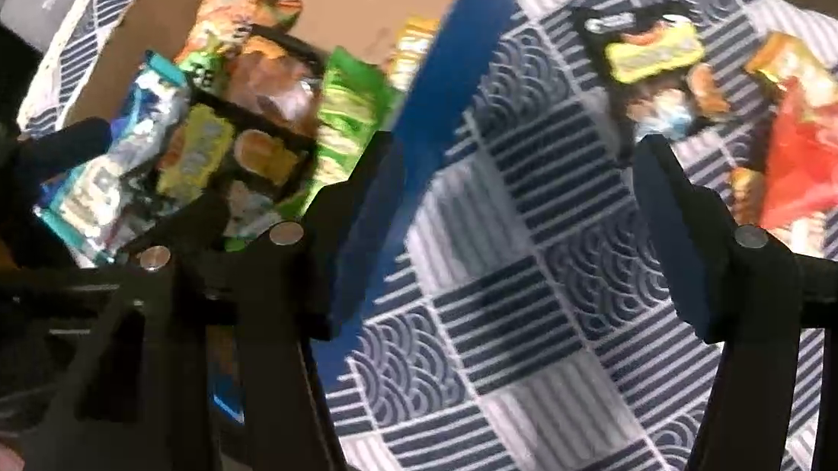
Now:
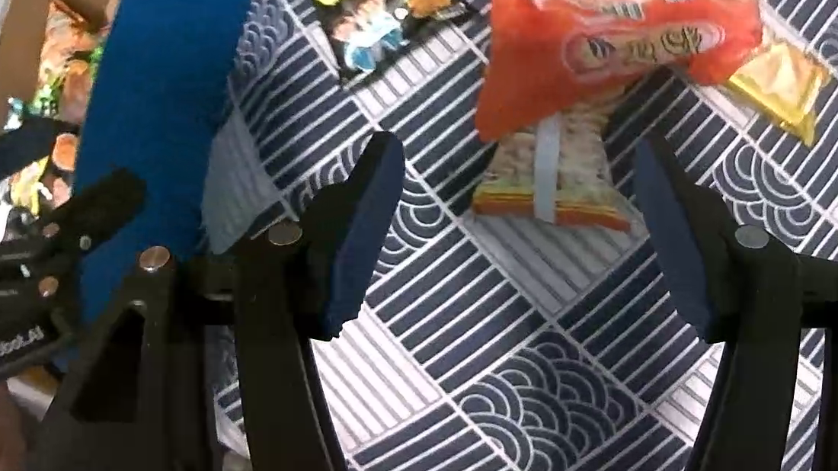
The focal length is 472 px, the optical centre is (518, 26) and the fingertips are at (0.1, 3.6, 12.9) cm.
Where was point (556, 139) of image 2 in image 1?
[804, 237]
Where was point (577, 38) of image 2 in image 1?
out of view
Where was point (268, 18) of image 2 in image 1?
[533, 69]
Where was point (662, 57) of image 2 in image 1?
out of view
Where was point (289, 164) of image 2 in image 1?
[547, 222]
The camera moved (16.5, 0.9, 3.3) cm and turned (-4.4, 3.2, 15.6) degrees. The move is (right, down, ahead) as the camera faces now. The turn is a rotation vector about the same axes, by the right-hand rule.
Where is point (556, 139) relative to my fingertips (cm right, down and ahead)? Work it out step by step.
In image 1: (804, 237)
Lens distortion: too large to triangulate
Depth ≈ 20.5 cm
Right of the camera = (x − centre x) × depth ÷ focal length = (556 − 518) × 20.5 ÷ 472 = 1.7 cm
Down from the camera = (y − centre y) × depth ÷ focal length = (139 − 26) × 20.5 ÷ 472 = 4.9 cm
Offset = (right, down, depth) − fingertips = (1.7, 4.9, 20.5) − (0.1, 3.6, 12.9) = (1.6, 1.3, 7.6) cm
Between the fingers? no
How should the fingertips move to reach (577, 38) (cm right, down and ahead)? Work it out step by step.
In image 1: out of view, so can't triangulate
Depth ≈ 19.6 cm
Right of the camera = (x − centre x) × depth ÷ focal length = (577 − 518) × 19.6 ÷ 472 = 2.5 cm
Down from the camera = (y − centre y) × depth ÷ focal length = (38 − 26) × 19.6 ÷ 472 = 0.5 cm
Offset = (right, down, depth) − fingertips = (2.5, 0.5, 19.6) − (0.1, 3.6, 12.9) = (2.4, -3.1, 6.7) cm
Between the fingers? no
